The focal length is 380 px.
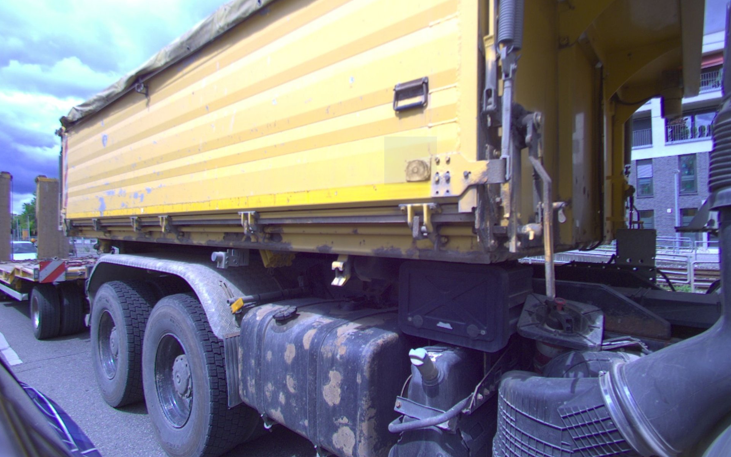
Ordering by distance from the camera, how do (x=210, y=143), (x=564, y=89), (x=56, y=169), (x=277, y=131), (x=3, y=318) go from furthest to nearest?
(x=3, y=318) > (x=56, y=169) > (x=277, y=131) > (x=210, y=143) > (x=564, y=89)

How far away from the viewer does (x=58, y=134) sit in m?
4.16

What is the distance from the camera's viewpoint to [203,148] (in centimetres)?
174

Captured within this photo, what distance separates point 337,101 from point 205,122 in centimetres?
68

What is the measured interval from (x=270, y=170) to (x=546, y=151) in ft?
4.12

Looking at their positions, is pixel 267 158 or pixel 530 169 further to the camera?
pixel 267 158

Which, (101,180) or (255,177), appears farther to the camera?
(101,180)

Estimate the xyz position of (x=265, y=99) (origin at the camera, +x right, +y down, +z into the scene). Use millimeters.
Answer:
(-407, -508, 1533)

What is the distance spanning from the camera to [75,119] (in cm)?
370

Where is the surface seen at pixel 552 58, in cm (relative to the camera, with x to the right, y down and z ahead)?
(60, -54, 124)

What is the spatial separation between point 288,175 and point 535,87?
1160 millimetres

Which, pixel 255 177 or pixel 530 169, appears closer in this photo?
pixel 530 169

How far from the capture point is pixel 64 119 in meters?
3.80

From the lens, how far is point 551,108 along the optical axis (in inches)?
49.5

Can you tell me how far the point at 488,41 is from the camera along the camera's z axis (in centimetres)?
106

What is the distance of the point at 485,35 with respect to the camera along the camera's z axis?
3.47ft

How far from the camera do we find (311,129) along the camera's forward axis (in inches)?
60.2

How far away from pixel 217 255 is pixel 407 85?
216cm

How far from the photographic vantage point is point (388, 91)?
1.31 metres

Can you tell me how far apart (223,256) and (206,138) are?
1259 mm

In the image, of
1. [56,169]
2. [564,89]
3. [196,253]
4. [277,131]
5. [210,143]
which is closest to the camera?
[564,89]

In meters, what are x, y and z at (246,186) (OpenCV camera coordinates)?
(-0.61, -0.21, 1.94)

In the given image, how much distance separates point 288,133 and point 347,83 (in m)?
0.60
